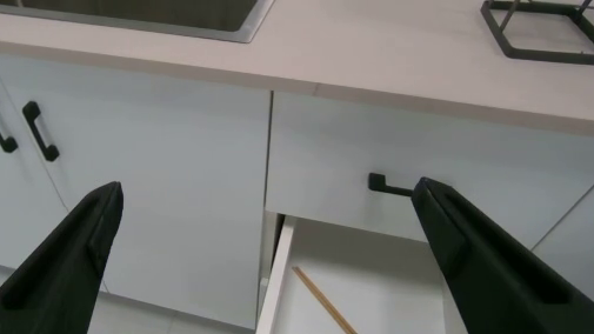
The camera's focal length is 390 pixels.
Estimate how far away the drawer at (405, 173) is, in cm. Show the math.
True size ~ 36.8 cm
Endpoints: (269, 154), (578, 199)
Size in pixels = sqrt((578 - 269)**2 + (199 - 154)**2) = 312 px
Depth = focal length * true size / size in pixels = 390 * 36.8 / 312 = 46.0 cm
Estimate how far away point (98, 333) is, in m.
1.028
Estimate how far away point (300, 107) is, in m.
0.436
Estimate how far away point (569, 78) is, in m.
0.410
